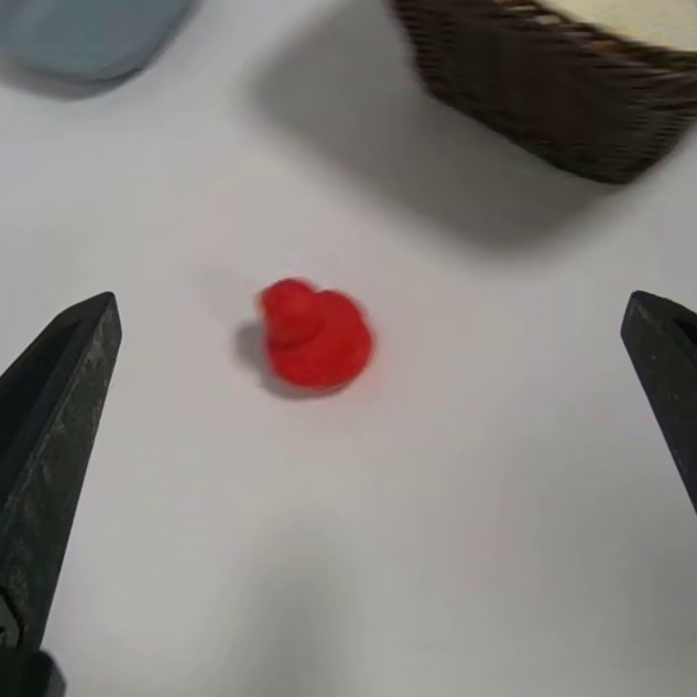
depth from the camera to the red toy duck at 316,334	299 mm
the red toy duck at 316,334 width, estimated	46 mm
